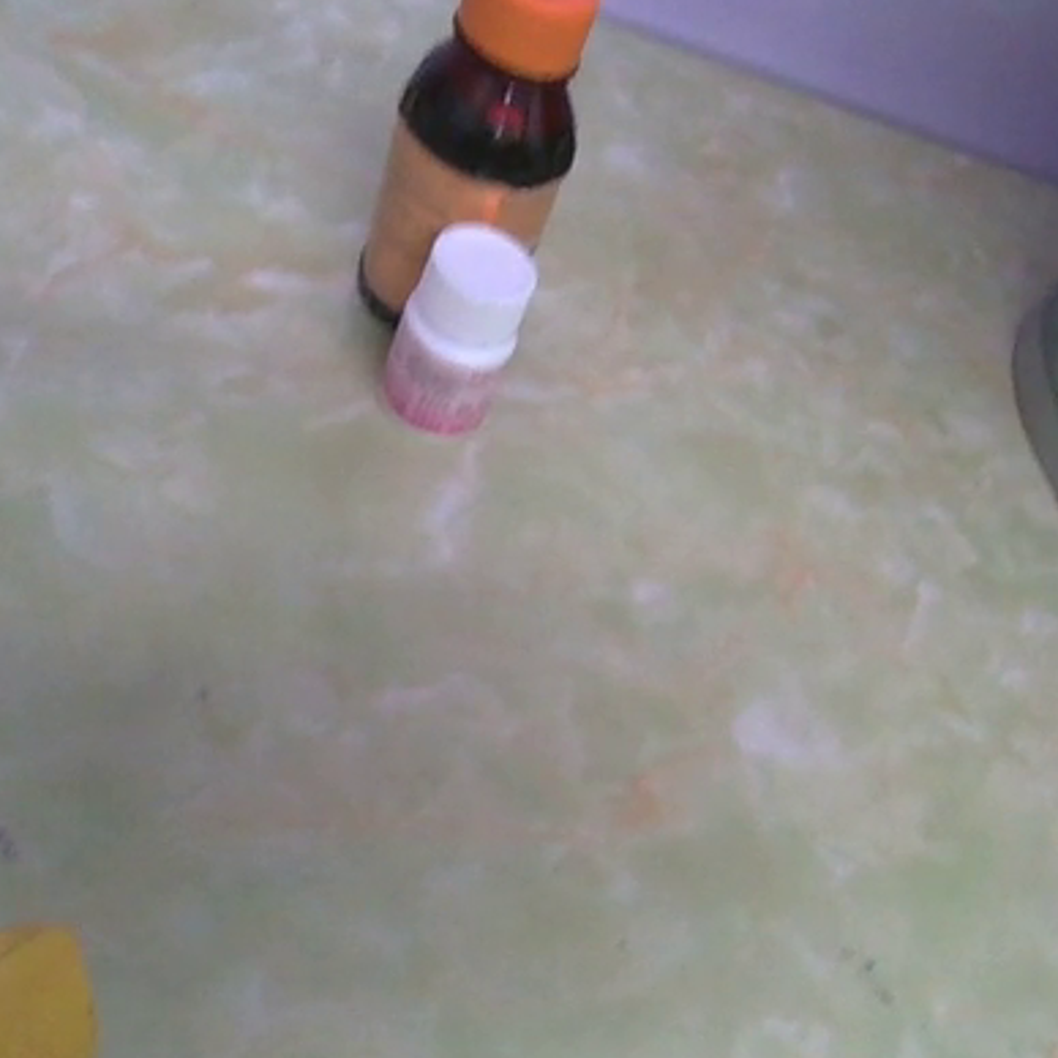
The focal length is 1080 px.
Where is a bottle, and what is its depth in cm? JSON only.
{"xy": [481, 154], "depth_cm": 24.6}
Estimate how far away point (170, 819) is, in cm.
20.7
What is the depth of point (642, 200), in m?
0.373
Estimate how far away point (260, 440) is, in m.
0.261
